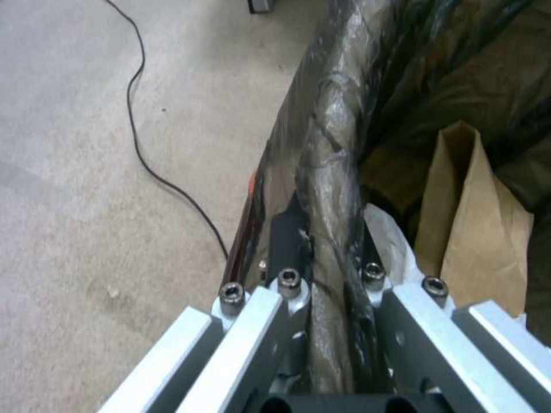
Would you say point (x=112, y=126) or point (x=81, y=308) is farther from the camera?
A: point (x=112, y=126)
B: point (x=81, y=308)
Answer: A
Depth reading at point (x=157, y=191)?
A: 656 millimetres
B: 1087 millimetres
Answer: A
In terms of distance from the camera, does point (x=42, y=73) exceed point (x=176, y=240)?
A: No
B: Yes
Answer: B
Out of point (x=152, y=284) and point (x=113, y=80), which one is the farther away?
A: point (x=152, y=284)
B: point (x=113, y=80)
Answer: B
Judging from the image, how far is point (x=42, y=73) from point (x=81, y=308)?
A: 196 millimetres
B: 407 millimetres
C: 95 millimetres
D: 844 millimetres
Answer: D
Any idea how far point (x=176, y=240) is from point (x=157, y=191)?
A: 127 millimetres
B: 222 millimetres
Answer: A
